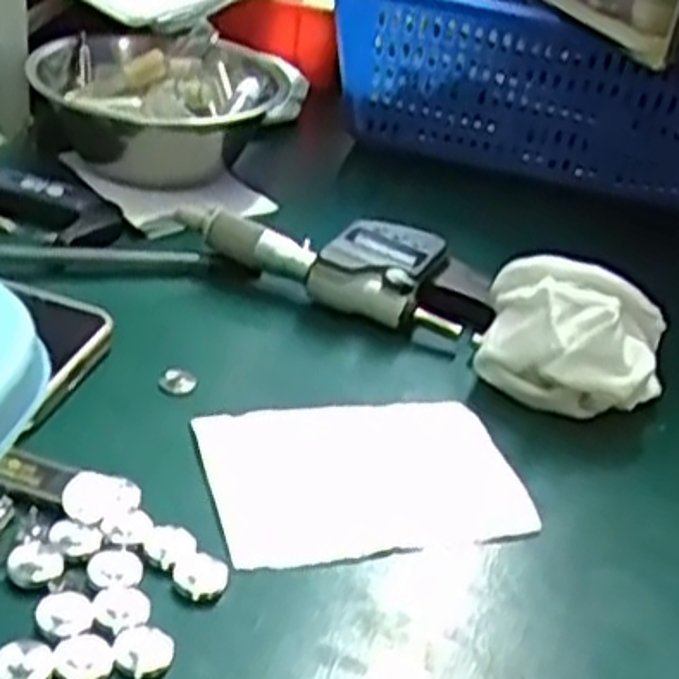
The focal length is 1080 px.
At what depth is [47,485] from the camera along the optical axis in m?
0.34

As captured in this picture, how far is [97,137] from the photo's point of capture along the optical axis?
1.739ft

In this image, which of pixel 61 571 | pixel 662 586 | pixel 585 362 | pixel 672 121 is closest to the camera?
pixel 61 571

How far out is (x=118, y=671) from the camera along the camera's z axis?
0.939ft

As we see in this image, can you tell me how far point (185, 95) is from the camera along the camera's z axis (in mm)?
569

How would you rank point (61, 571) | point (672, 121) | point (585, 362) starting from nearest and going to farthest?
point (61, 571)
point (585, 362)
point (672, 121)

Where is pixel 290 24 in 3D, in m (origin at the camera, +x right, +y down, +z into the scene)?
(-0.030, -0.192, 0.673)

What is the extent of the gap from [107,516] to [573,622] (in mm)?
146

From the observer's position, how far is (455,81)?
22.38 inches

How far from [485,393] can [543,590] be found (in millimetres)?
105

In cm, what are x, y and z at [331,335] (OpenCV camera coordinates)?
(-0.3, -0.2, 45.7)

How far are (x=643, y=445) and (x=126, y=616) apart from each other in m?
0.21

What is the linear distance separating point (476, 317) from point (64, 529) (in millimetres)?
215

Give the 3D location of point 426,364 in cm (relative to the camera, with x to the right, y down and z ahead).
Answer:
(3.5, 1.0, 44.1)

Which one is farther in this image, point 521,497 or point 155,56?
point 155,56

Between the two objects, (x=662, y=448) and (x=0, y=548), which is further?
(x=662, y=448)

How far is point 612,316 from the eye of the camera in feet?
1.29

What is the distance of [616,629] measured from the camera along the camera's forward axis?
0.33 meters

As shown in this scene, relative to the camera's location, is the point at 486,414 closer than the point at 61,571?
No

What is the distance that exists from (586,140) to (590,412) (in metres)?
0.20

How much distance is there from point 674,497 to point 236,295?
0.20m

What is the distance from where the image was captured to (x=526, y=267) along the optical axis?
0.41 m

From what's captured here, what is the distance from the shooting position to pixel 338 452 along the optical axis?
1.247 feet
